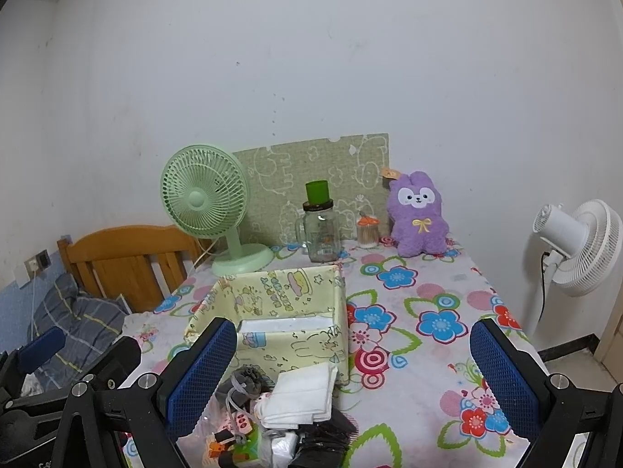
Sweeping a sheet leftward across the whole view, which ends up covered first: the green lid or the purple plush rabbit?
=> the purple plush rabbit
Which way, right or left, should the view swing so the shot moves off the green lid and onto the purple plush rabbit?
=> right
